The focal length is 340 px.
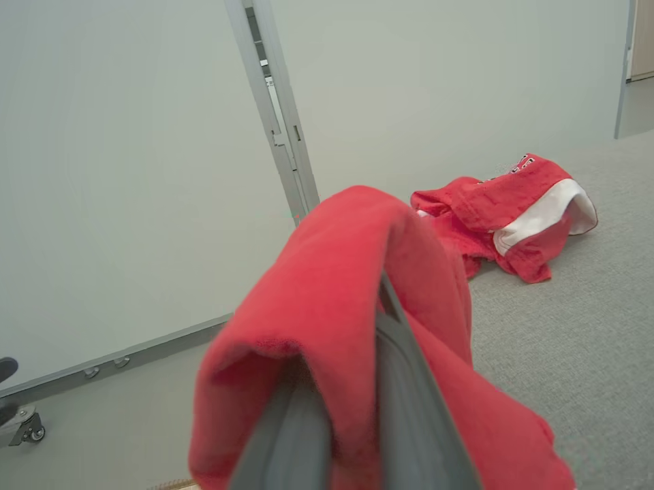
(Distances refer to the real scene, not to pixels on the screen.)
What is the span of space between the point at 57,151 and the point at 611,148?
1.054 meters

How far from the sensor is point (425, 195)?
424 millimetres

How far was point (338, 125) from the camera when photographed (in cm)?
78.4

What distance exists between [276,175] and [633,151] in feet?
2.258

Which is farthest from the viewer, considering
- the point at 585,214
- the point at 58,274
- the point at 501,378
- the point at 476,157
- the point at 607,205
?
the point at 476,157

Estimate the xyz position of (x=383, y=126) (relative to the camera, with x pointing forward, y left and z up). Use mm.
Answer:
(806, -136, 287)

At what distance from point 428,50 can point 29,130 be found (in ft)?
2.811

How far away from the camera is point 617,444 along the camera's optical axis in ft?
0.643

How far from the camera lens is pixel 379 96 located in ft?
2.553

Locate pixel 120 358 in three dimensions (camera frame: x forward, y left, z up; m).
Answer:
(0.898, 0.549, -0.302)

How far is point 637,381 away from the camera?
0.719ft

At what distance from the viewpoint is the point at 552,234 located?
1.007 ft

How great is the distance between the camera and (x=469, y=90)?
0.816 meters

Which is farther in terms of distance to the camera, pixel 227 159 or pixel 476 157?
pixel 476 157

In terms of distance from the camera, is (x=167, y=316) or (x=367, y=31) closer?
(x=367, y=31)

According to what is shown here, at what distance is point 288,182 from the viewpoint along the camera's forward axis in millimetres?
816

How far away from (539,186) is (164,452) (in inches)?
31.60

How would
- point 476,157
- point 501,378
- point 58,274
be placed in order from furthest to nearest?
1. point 476,157
2. point 58,274
3. point 501,378

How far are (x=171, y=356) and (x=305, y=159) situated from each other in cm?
65.3

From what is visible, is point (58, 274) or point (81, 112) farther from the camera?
point (58, 274)

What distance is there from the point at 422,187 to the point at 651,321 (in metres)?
0.674

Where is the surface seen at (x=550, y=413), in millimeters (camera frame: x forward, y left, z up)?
(220, -153, -116)

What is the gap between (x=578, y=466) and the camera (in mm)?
195
